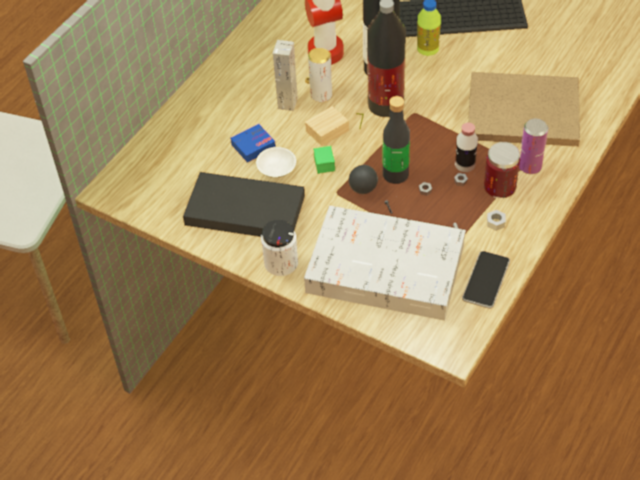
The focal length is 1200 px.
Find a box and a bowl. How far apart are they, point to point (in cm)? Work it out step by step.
Box: at (522, 102), depth: about 284.3 cm
Bowl: at (276, 162), depth: about 278.1 cm
Offset across the image: about 59.8 cm
Depth offset = 284.3 - 278.1 = 6.2 cm
Total distance = sqrt(offset across the image^2 + depth offset^2) = sqrt(59.8^2 + 6.2^2) = 60.1 cm
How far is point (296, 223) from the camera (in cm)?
266.2
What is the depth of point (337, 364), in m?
3.404
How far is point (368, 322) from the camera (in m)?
2.491
